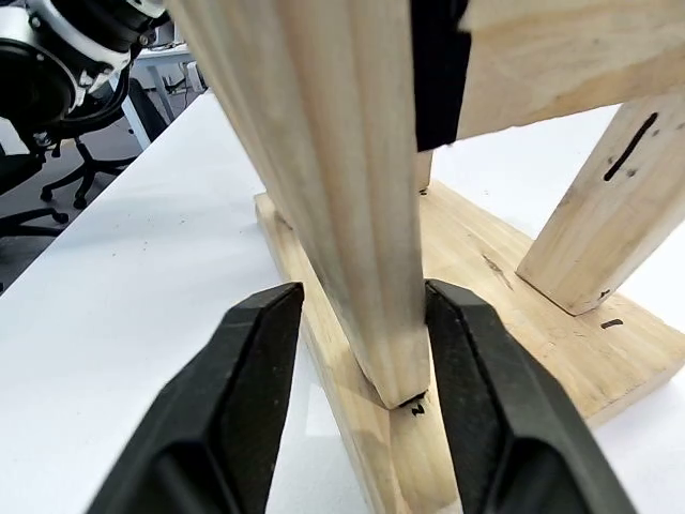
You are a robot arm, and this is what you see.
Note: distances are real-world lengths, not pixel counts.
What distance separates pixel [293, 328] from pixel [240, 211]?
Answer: 8.8in
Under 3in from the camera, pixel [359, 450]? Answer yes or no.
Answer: no
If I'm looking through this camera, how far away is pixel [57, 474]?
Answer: 5.2in
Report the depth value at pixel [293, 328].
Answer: 3.7in
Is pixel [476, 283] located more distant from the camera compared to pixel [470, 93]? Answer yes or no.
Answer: yes
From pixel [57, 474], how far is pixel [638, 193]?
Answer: 10.0in
